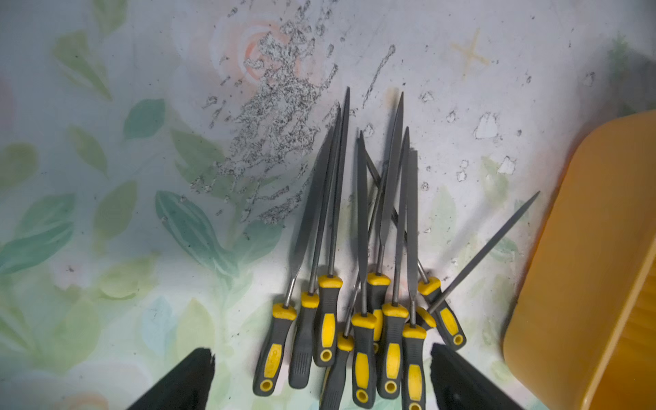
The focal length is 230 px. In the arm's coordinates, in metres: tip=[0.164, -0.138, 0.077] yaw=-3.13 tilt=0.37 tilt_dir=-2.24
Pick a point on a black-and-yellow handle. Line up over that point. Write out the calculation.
Black-and-yellow handle: pixel (329, 284)
Where the gripper would land: (299, 275)
Gap right in the image ≈ 0.018 m
Gap up in the image ≈ -0.005 m
Image right, in the arm's axes = (cos(yaw), sin(yaw)) = (cos(-3.13), sin(-3.13)) = (-1.000, -0.012)
Image up, in the arm's axes = (-sin(yaw), cos(yaw)) = (0.012, -1.000)
Move = gap right * image right + gap up * image up = 0.018 * (-1.000, -0.012) + (-0.005) * (0.012, -1.000) = (-0.018, 0.005) m
Goal = tip + move = (0.164, -0.138) + (-0.018, 0.005) = (0.146, -0.133) m
Distance to move = sqrt((-0.018)^2 + 0.005^2) = 0.019 m
Already lined up (within 0.02 m)? 0.019 < 0.02, so yes
